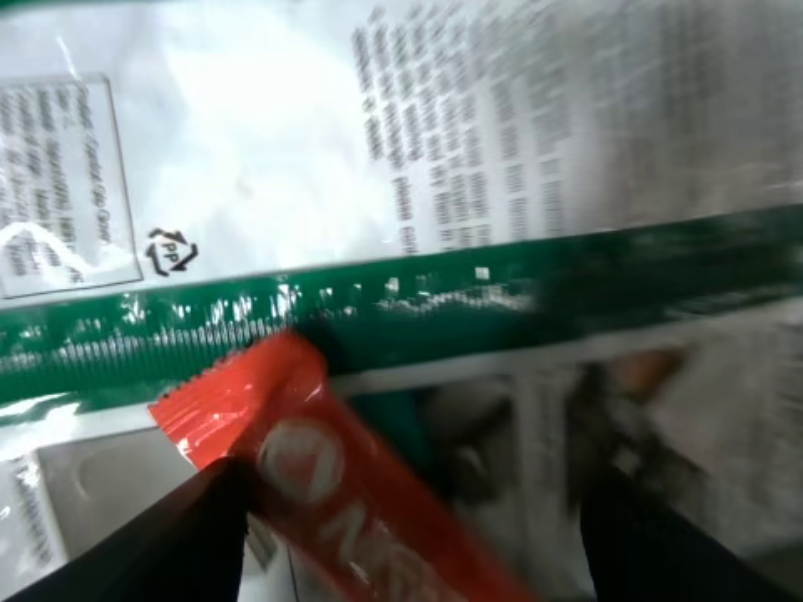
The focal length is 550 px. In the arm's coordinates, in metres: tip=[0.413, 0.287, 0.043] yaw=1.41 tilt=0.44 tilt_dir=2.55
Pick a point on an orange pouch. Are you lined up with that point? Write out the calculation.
Orange pouch: at (345, 502)
Spot straight below the gripper: (410, 486)
Gap right in the picture: about -0.012 m
Gap up in the picture: about -0.002 m
Picture right, in the arm's axes = (cos(yaw), sin(yaw)) = (cos(1.41), sin(1.41)) = (0.160, 0.987)
Picture up, in the arm's axes = (-sin(yaw), cos(yaw)) = (-0.987, 0.160)
Move = gap right * picture right + gap up * picture up = -0.012 * (0.160, 0.987) + (-0.002) * (-0.987, 0.160) = (0.000, -0.012) m
Goal = tip + move = (0.413, 0.287) + (0.000, -0.012) = (0.413, 0.275) m
Length of the move = sqrt(0.000^2 + (-0.012)^2) = 0.012 m
Lined up (within 0.02 m)? 0.012 < 0.02, so yes
